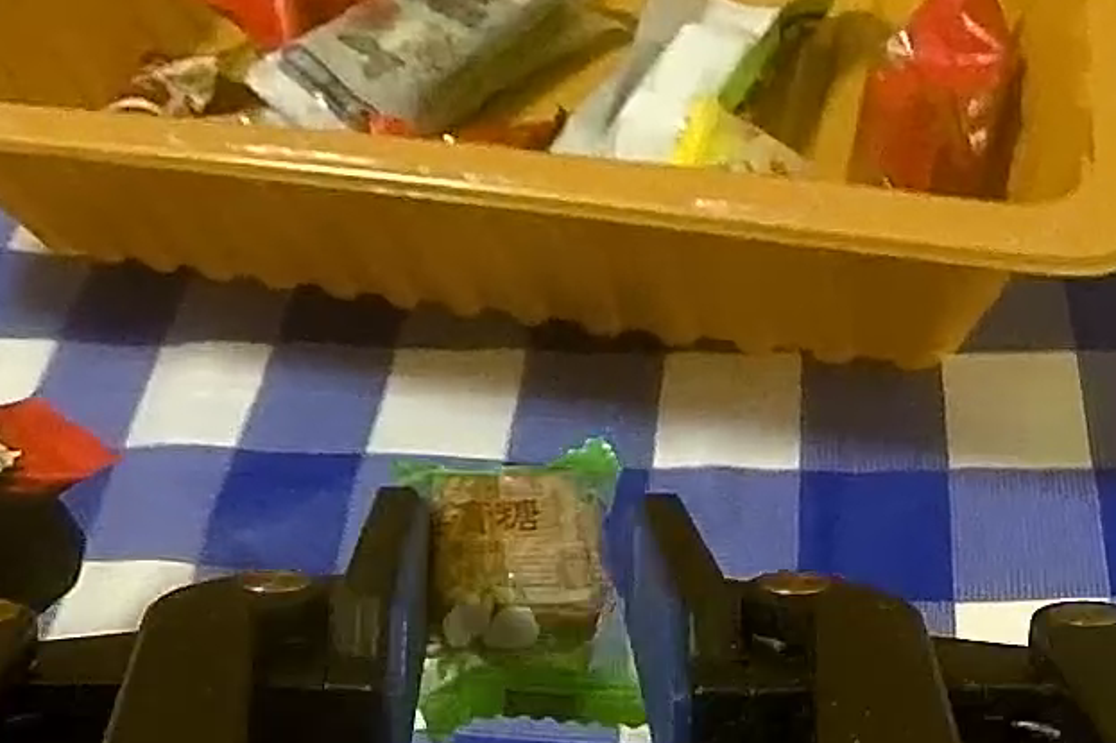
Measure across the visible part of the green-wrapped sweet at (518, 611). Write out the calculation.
Physical span ≈ 2.5 cm
Opposite edges: (503, 470), (530, 719)
Span in pixels = sqrt((530 - 503)^2 + (719 - 470)^2) = 250 px
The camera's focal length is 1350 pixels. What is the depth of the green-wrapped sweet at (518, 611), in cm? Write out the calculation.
Depth = focal length * physical span / span in pixels = 1350 * 2.5 / 250 = 13.5 cm
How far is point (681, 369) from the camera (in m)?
0.257
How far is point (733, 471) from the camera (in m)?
0.238
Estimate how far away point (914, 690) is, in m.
0.077
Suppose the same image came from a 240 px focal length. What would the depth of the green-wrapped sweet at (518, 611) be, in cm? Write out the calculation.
Depth = focal length * physical span / span in pixels = 240 * 2.5 / 250 = 2.4 cm
